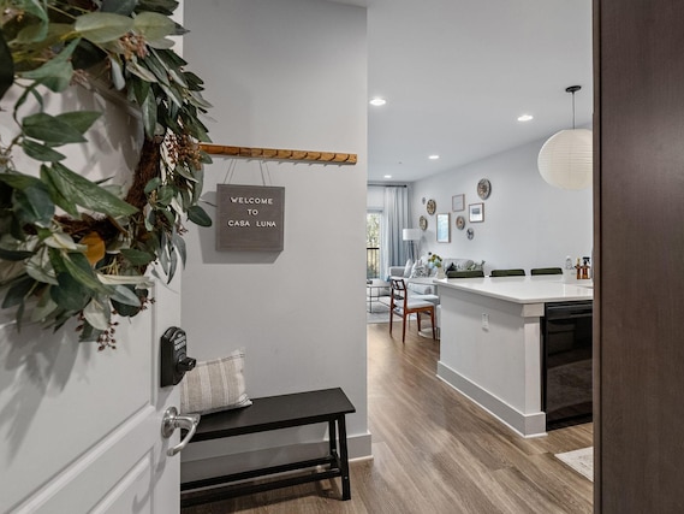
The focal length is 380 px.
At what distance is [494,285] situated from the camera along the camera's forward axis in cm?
325

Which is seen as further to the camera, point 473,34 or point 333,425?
point 473,34

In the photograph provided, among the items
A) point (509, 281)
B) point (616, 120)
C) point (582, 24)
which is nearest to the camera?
point (616, 120)

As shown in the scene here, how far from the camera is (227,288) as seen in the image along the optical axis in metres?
2.11

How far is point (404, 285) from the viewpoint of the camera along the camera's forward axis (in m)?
5.03

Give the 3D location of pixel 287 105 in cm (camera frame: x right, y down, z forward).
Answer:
(-31, -87, 218)

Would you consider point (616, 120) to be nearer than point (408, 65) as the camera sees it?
Yes

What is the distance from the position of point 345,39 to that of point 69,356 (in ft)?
7.33

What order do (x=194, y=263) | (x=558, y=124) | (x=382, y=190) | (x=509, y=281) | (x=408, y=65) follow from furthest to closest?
(x=382, y=190), (x=558, y=124), (x=509, y=281), (x=408, y=65), (x=194, y=263)

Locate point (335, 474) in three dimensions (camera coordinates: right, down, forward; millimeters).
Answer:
(-28, 1138, 1980)

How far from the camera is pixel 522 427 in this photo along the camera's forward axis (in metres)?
2.52

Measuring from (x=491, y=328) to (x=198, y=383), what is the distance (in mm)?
2086

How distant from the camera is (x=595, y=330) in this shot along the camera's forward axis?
1077 mm

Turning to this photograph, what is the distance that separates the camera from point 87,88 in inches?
26.9

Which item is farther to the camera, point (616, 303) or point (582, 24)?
point (582, 24)

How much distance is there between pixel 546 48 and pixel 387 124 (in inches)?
87.3

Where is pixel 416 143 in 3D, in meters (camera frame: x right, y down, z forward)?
(1.15, -1.73, 5.76)

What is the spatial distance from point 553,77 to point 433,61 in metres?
1.18

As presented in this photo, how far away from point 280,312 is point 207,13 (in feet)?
5.45

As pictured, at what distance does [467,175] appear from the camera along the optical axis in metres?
7.18

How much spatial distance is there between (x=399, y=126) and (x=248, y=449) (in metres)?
4.12

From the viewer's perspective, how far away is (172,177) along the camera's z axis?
0.90 m

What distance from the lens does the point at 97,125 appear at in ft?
2.37
